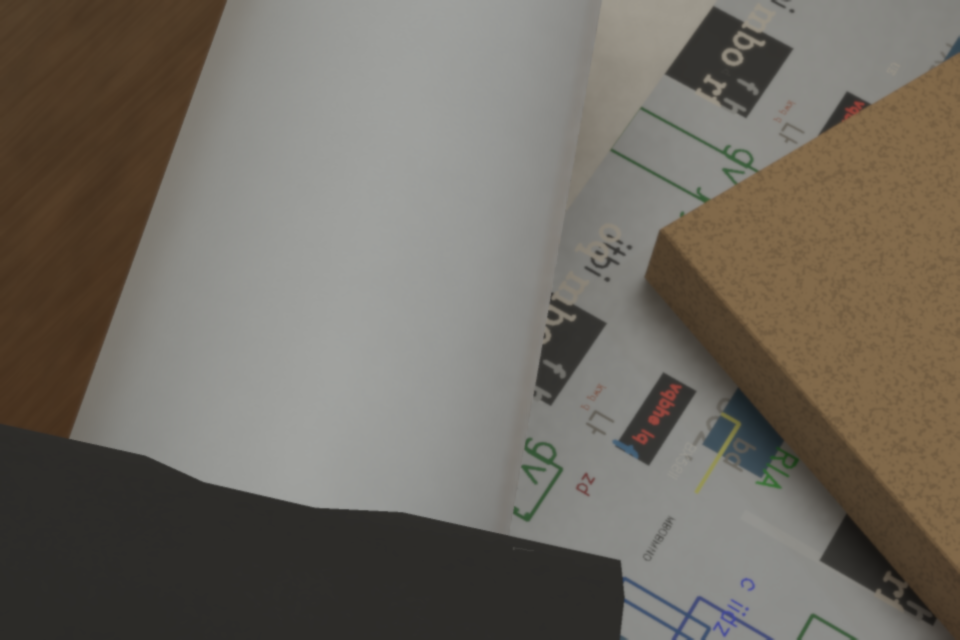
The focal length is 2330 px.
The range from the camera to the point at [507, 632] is 271 mm.
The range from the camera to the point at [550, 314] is 868 mm.
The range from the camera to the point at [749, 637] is 810 mm.
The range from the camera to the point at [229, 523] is 278 mm.
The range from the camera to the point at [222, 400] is 302 mm.
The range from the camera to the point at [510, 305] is 339 mm.
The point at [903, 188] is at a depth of 871 mm.
